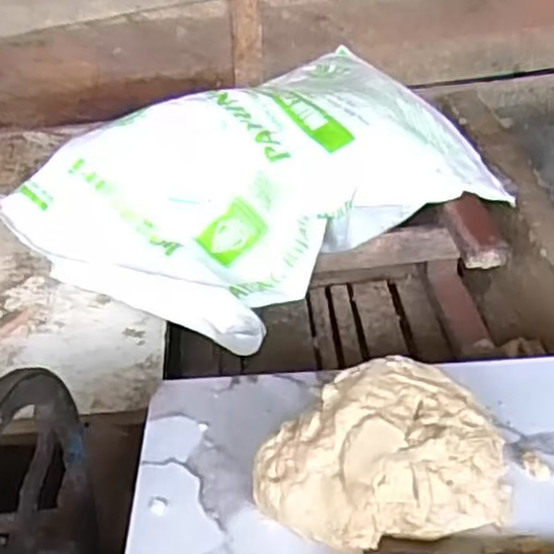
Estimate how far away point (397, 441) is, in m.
0.478
